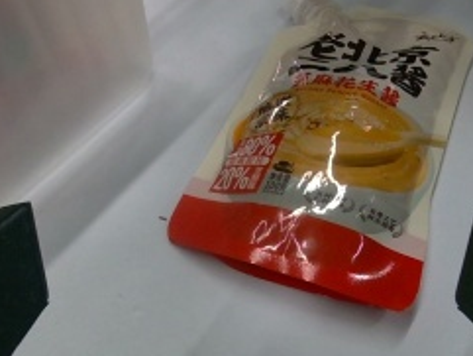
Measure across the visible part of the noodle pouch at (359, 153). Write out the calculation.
Real size ~ 8.8 cm
Opposite edges: (228, 121), (436, 173)
Size in pixels = sqrt((436 - 228)**2 + (173 - 121)**2) = 214 px
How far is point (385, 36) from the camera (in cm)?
20.5
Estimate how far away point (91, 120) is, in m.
0.199
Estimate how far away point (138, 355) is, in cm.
14.6
